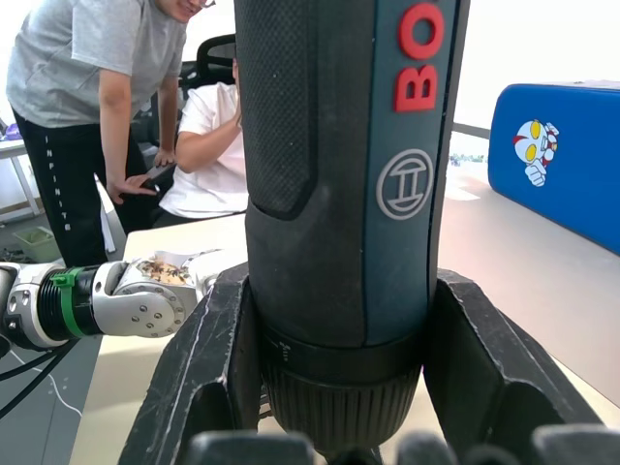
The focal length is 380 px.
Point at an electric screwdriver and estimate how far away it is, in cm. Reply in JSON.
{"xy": [350, 81], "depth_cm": 5.4}
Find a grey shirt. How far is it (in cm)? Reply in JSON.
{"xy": [82, 38], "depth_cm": 91.5}
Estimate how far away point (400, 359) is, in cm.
7.2
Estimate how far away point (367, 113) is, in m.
0.055
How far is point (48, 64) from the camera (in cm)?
97.6
